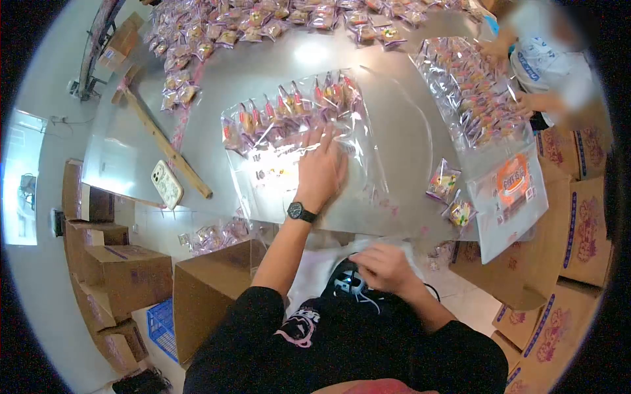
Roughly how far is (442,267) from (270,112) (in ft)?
3.770

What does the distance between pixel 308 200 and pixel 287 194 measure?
0.311ft

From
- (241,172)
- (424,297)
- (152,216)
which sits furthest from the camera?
(152,216)

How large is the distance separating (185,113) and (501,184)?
3.135ft

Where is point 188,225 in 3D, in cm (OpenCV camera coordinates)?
(-83.6, 20.3, 118.1)

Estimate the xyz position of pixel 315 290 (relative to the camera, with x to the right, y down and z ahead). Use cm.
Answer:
(0.9, 24.0, 47.0)

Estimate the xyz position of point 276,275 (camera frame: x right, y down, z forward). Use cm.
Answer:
(-6.6, 15.1, 35.4)

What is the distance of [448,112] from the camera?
421mm

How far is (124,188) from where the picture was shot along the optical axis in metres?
1.237

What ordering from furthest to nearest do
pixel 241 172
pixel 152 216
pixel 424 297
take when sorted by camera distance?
1. pixel 152 216
2. pixel 241 172
3. pixel 424 297

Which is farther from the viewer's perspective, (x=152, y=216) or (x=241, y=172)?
(x=152, y=216)

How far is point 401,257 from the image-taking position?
319 millimetres

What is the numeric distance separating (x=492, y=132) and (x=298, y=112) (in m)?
0.485

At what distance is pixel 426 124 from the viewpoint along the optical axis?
1.380 feet

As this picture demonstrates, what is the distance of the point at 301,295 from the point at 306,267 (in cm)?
7.5

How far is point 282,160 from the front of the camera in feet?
1.530

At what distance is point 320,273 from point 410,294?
23.9 cm

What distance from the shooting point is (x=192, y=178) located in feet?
1.596

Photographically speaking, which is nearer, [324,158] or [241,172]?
[324,158]

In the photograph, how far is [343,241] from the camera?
1.878ft

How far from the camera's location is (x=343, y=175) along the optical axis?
0.435 metres

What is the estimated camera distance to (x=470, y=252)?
762 mm
